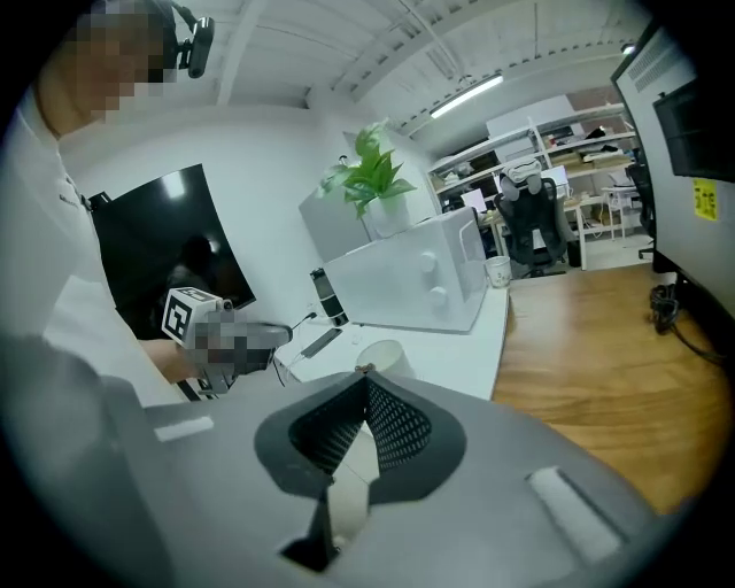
Q1. Give the depth of the cup at [386, 355] relative to the camera.
A1. Approximately 27.4 cm

Q2. Need depth of the surface at [451, 239] from the camera.
A2. Approximately 30.7 cm

Q3. Measure the cup at [386, 355] to the surface at [472, 333], straight line.
A3. Approximately 21.5 cm

Q4. Estimate the depth separation of the surface at [436, 195] relative to the surface at [472, 333].
A4. Approximately 238.0 cm

Q5. At what distance from the camera does the surface at [214, 273] appear?
A5. Approximately 56.3 cm

Q6. the depth at the surface at [323, 276]?
A6. Approximately 66.7 cm

